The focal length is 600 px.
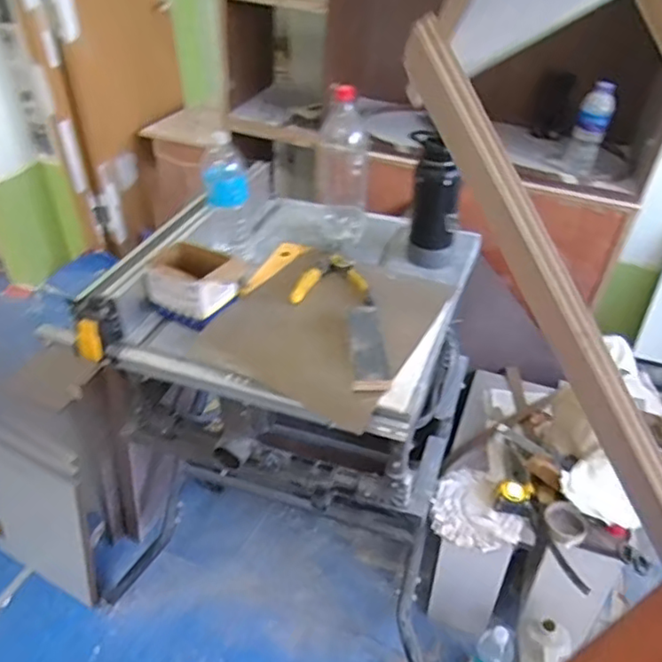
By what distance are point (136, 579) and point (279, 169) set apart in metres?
1.332

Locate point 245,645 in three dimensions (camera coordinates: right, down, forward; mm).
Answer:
(-201, 737, 1414)

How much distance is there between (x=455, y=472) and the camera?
1297 millimetres

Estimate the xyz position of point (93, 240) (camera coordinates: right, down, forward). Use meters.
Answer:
(-1.085, -0.412, 2.761)

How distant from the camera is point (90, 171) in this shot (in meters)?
2.631

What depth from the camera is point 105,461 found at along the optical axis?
1.561 metres

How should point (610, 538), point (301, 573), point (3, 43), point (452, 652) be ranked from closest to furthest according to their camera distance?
point (610, 538) → point (452, 652) → point (301, 573) → point (3, 43)

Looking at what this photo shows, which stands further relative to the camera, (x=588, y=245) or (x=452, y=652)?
(x=588, y=245)

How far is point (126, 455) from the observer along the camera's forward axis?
158.3 centimetres

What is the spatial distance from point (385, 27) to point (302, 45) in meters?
0.334

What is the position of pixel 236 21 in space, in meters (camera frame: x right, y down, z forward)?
(-0.233, -0.762, 1.488)

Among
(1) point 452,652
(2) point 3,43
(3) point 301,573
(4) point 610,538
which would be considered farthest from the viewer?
(2) point 3,43

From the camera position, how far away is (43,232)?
2.630 m

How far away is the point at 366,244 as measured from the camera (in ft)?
4.106

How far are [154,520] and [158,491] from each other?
0.244ft

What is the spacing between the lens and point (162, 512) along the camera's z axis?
5.191 ft

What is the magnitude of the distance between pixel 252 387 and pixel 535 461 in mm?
655

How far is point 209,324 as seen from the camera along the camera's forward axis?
0.996 metres

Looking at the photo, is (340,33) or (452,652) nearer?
(452,652)

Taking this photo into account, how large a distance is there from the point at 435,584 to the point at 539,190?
0.997 metres

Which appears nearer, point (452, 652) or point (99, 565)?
point (452, 652)

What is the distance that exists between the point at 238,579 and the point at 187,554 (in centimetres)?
14.7

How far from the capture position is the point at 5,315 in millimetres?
2539
